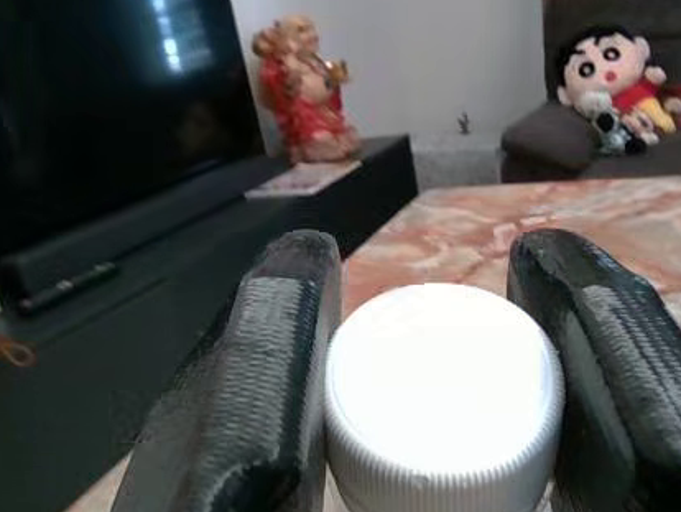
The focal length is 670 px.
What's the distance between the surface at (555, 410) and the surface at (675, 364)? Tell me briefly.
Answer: Approximately 1.4 centimeters.
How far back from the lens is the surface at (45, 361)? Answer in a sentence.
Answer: I'd estimate 106.6 centimeters.
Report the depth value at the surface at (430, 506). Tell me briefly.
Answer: Roughly 6.9 centimeters from the viewpoint.
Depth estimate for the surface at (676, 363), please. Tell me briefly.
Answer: About 6.2 centimeters.
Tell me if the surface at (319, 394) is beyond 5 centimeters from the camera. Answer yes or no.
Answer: Yes.
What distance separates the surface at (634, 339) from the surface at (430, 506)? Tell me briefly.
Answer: Roughly 2.6 centimeters.
